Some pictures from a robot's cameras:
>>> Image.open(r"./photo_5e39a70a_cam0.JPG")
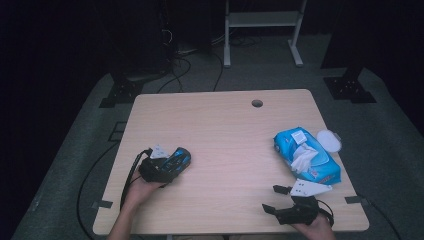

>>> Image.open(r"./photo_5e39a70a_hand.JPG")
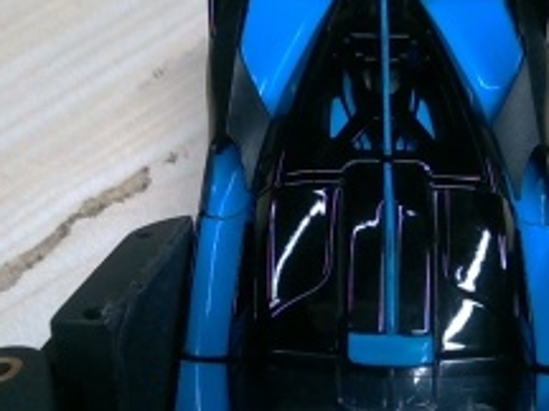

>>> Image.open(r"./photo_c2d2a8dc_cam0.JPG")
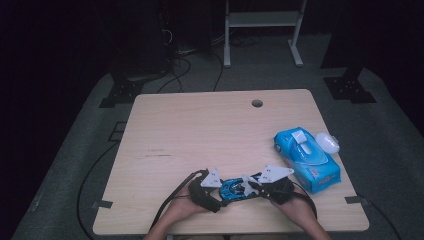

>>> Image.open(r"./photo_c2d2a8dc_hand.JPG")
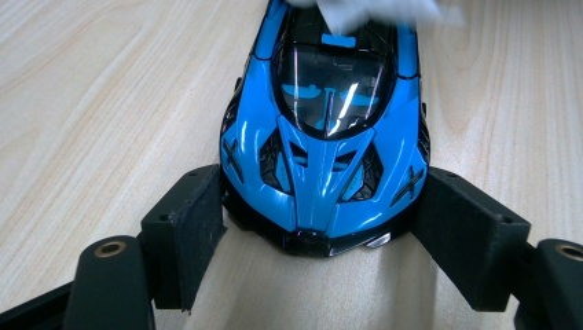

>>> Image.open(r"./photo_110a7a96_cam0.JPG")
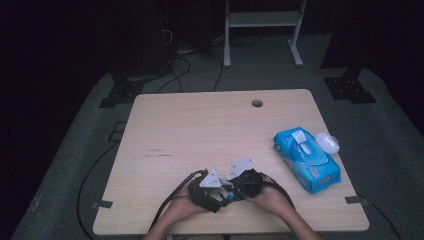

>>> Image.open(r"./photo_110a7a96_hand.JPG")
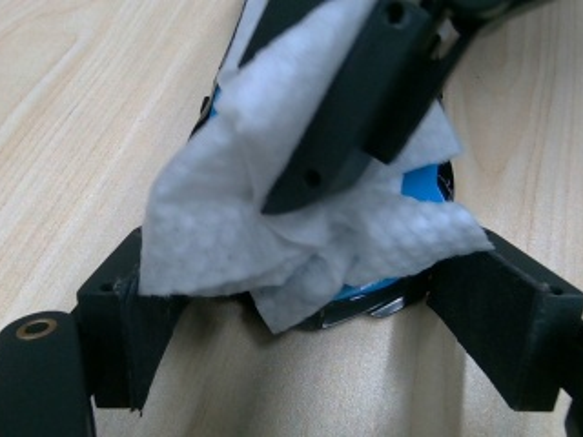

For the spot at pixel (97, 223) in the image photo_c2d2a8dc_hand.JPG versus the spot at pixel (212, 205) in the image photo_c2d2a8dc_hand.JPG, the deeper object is the spot at pixel (97, 223) in the image photo_c2d2a8dc_hand.JPG.
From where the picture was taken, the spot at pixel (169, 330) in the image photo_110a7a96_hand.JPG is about 8 centimeters away.
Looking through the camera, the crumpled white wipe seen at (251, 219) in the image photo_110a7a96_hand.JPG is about 7 centimeters away.
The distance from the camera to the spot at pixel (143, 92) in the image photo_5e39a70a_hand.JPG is 14 centimeters.
